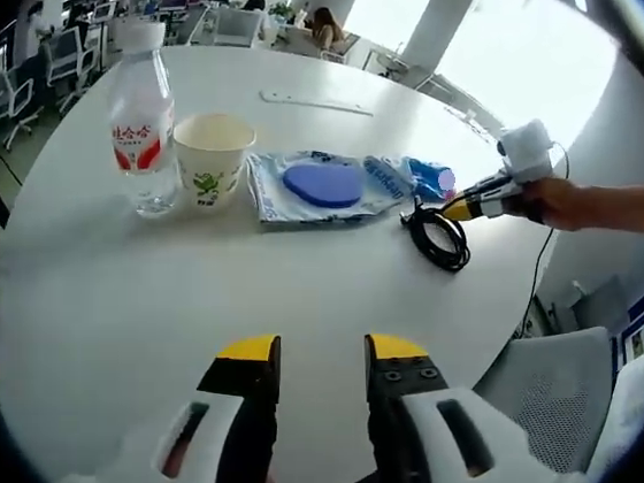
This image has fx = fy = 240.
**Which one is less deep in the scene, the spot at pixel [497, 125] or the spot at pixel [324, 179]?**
the spot at pixel [324, 179]

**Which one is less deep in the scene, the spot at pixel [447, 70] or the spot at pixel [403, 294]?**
the spot at pixel [403, 294]

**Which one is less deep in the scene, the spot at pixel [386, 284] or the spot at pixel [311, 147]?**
the spot at pixel [386, 284]

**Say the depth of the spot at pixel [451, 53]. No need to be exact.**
190 centimetres

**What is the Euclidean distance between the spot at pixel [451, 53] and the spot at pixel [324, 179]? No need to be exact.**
306 centimetres

